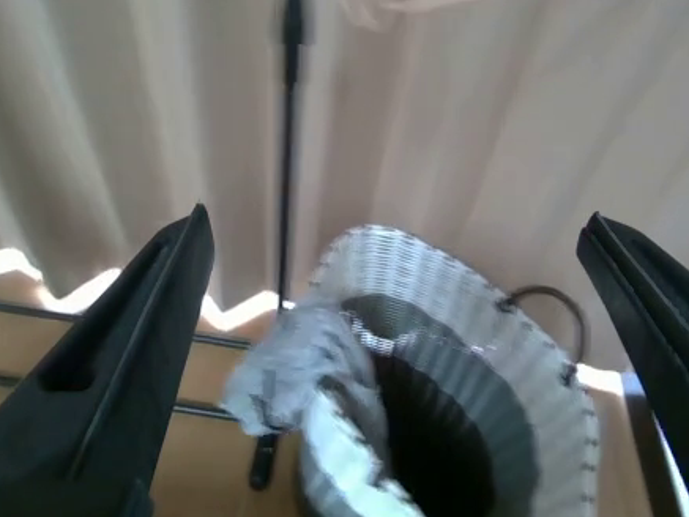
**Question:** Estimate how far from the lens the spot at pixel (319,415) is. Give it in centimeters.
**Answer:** 63.7 cm or so.

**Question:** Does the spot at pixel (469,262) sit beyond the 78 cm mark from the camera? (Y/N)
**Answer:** Y

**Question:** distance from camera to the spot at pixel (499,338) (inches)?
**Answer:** Roughly 31.4 in.

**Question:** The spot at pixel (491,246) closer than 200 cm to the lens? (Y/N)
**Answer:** Y

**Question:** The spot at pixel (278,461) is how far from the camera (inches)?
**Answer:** 39.8 in.

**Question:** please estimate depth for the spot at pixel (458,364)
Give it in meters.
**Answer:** Somewhere near 0.911 m.

